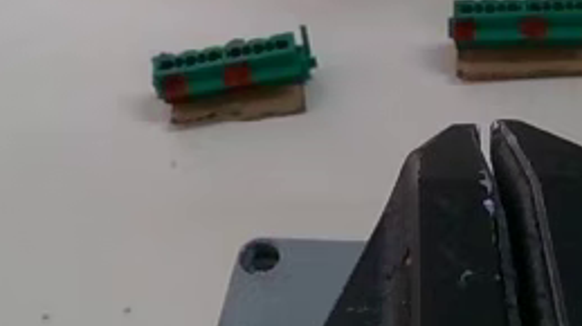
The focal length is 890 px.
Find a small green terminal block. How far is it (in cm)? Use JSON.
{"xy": [268, 61], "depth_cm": 25.9}
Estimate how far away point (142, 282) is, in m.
0.222
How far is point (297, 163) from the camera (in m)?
0.248
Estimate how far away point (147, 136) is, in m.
0.259
